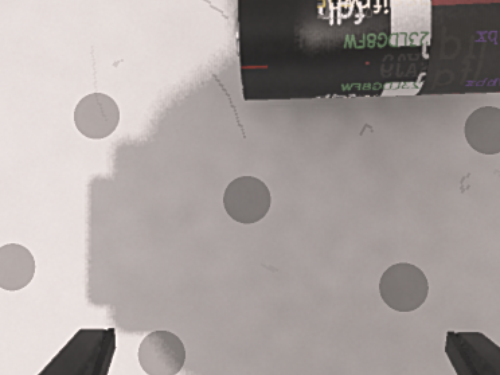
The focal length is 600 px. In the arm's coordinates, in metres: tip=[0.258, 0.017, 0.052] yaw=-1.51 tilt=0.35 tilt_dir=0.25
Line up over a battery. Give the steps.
Battery: at (381, 24)
Where the gripper would land: (280, 304)
Offset right in the picture ≈ 0.021 m
Offset up in the picture ≈ 0.066 m
Picture right, in the arm's axes = (cos(yaw), sin(yaw)) = (cos(-1.51), sin(-1.51)) = (0.061, -0.998)
Picture up, in the arm's axes = (-sin(yaw), cos(yaw)) = (0.998, 0.061)
Move = offset right · picture right + offset up · picture up = 0.021 · (0.061, -0.998) + 0.066 · (0.998, 0.061) = (0.067, -0.017) m
New position = tip + move = (0.258, 0.017) + (0.067, -0.017) = (0.325, 0.000) m
Distance to move = √(0.067² + (-0.017)²) = 0.069 m
Lined up before the move (within 0.02 m)? 0.069 ≥ 0.02, so no
